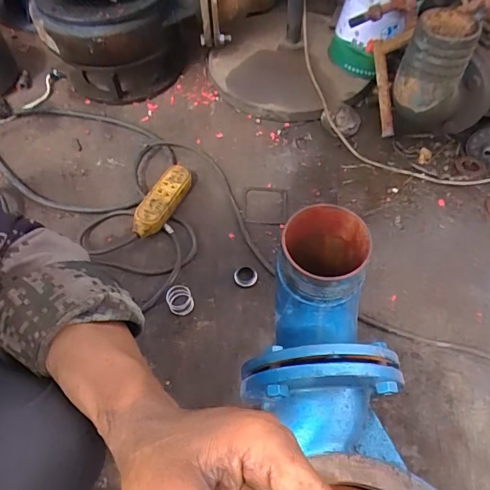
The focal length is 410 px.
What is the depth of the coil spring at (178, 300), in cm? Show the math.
Edges: (180, 284), (180, 316)
True size ≈ 5.8 cm
Apparent size = 316 − 284 = 32 px
Depth = focal length × true size ÷ apparent size = 410 × 5.8 ÷ 32 = 74.3 cm
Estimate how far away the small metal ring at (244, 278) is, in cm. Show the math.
Edges: (233, 277), (258, 277)
True size ≈ 4.7 cm
Apparent size = 258 − 233 = 25 px
Depth = focal length × true size ÷ apparent size = 410 × 4.7 ÷ 25 = 77.1 cm
